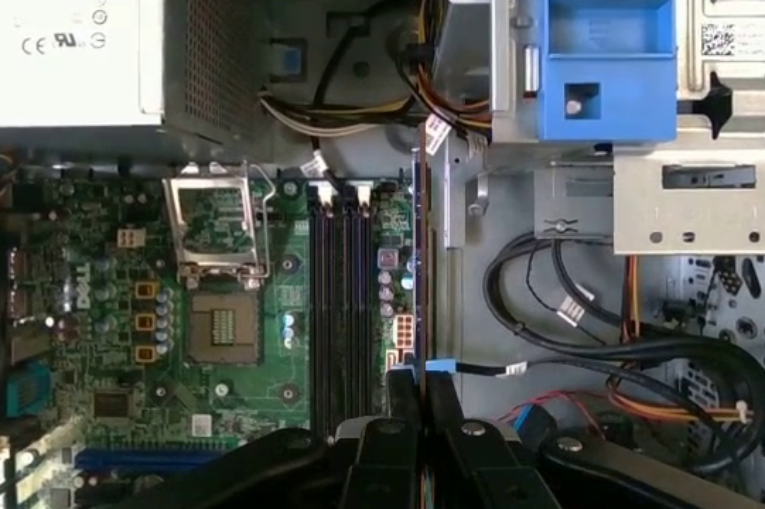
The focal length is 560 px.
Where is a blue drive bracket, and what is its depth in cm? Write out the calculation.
Position in the image: (593, 6)
Edges: (534, 6), (674, 5)
Span in pixels = √((674 - 534)² + (6 - 5)²) = 140 px
True span ≈ 4.1 cm
Depth = focal length · true span / span in pixels = 560 · 4.1 / 140 = 16.4 cm
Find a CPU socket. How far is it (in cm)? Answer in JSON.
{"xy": [221, 272], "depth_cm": 31.6}
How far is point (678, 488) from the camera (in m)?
0.089
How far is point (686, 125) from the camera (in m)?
0.172
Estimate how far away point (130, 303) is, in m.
0.325
